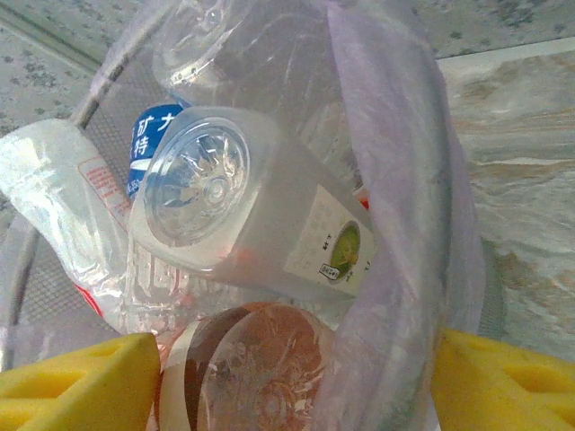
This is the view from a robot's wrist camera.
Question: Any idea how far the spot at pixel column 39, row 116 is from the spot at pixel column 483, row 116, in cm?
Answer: 69.2 centimeters

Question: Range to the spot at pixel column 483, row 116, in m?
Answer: 0.348 meters

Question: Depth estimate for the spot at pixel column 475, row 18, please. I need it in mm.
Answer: 344 millimeters

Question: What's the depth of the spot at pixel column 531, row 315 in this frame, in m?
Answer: 0.281 meters

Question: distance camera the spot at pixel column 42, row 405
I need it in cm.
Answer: 5.9 centimeters

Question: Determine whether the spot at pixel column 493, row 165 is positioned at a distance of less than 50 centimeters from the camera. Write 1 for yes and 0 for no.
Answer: 1

